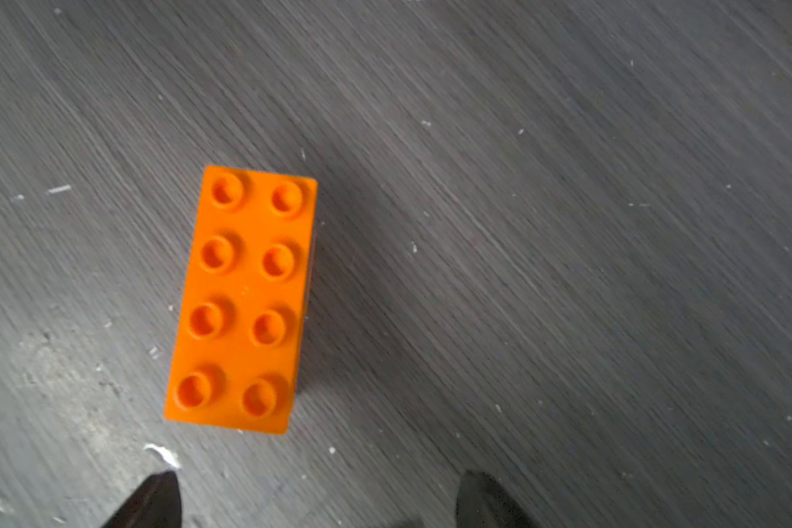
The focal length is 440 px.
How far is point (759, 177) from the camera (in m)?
0.186
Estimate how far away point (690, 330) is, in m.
0.174
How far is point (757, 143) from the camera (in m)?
0.188
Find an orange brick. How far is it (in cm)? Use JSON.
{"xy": [243, 302], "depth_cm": 11.0}
